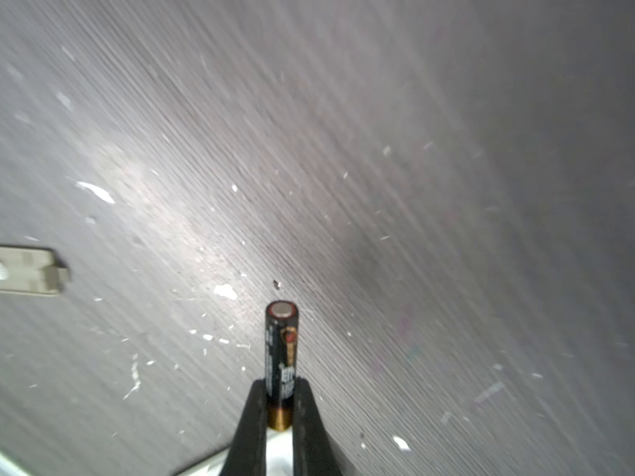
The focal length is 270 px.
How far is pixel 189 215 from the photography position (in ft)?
0.392

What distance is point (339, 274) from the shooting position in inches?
5.32

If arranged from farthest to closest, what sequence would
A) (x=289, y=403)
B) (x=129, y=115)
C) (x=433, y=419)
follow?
(x=433, y=419) > (x=129, y=115) > (x=289, y=403)

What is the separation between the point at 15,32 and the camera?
93 mm

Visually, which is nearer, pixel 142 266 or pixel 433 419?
pixel 142 266

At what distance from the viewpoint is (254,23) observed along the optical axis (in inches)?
4.06

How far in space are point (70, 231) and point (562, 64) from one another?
0.736 ft

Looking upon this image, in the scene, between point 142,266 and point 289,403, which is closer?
point 289,403

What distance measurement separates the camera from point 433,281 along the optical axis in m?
0.141

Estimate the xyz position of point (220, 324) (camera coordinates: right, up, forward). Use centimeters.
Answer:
(-5.2, -4.4, 13.6)

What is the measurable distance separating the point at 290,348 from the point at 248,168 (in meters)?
0.075

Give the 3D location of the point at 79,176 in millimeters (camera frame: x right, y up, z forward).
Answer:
(-111, 27, 109)

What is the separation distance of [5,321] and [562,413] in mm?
316

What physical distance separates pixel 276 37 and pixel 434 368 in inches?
6.66

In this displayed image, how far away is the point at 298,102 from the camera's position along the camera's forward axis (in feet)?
0.369

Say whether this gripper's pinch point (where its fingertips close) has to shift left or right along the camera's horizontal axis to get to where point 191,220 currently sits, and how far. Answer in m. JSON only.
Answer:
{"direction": "left", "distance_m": 0.045}

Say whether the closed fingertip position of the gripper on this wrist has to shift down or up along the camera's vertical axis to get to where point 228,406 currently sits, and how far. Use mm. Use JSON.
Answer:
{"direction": "down", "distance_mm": 42}

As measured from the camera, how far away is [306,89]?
0.366 ft

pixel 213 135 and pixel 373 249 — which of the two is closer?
pixel 213 135

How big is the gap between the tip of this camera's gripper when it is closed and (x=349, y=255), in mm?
66

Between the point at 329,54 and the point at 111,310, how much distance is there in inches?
6.18

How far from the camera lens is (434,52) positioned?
0.114m

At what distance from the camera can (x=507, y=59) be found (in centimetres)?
11.8

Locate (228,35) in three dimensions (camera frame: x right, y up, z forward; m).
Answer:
(-0.036, 0.076, 0.103)

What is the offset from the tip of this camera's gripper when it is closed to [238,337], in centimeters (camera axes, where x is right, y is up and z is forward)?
(-2.8, 0.1, 4.7)

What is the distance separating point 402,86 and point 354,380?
0.138m

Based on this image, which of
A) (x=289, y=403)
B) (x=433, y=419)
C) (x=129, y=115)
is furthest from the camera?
(x=433, y=419)
